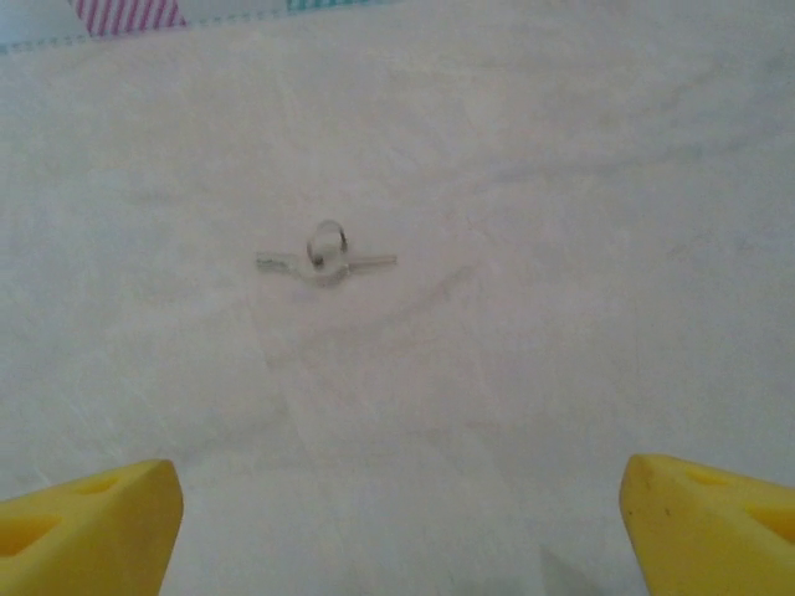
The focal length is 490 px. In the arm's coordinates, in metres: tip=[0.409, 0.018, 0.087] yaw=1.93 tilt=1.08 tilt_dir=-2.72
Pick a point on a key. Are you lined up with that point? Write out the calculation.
Key: pixel (326, 257)
Where the gripper would land if it went straight down: (427, 549)
Error right in the picture ≈ -0.043 m
Error up in the picture ≈ 0.123 m
Picture right, in the arm's axes = (cos(yaw), sin(yaw)) = (cos(1.93), sin(1.93)) = (-0.352, 0.936)
Picture up, in the arm's axes = (-sin(yaw), cos(yaw)) = (-0.936, -0.352)
Move = error right × picture right + error up × picture up = -0.043 × (-0.352, 0.936) + 0.123 × (-0.936, -0.352) = (-0.100, -0.084) m
Target = tip + move = (0.409, 0.018) + (-0.100, -0.084) = (0.309, -0.066) m
Distance to move = √((-0.100)² + (-0.084)²) = 0.131 m
Lined up (within 0.02 m)? 0.131 ≥ 0.02, so no
